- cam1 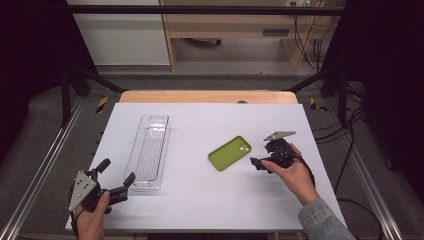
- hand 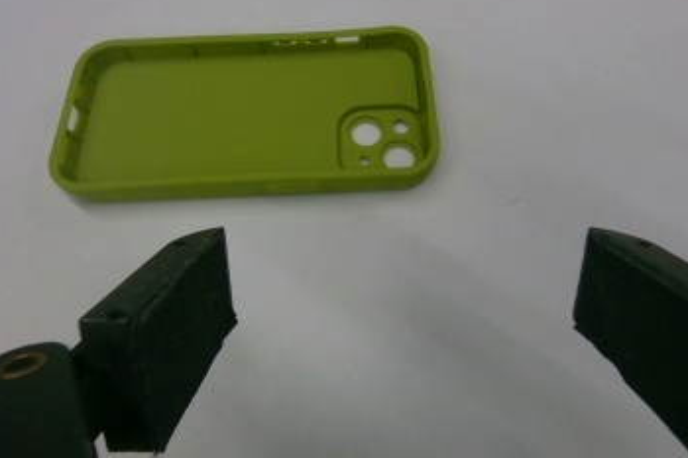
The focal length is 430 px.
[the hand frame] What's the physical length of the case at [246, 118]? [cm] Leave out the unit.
15.4
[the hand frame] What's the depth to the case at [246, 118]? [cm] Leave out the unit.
18.5
